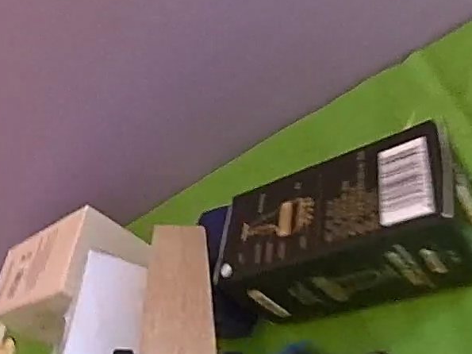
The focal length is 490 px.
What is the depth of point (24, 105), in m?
0.252
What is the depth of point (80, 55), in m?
0.227
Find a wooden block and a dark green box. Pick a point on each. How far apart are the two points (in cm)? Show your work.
Wooden block: at (178, 338), depth ≈ 12.8 cm
Dark green box: at (355, 227), depth ≈ 13.9 cm
Gap across the image ≈ 6.0 cm
Depth gap = 13.9 − 12.8 = 1.1 cm
Total distance = √(gap across the image² + depth gap²) = √(6.0² + 1.1²) = 6.1 cm
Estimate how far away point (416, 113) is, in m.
0.189
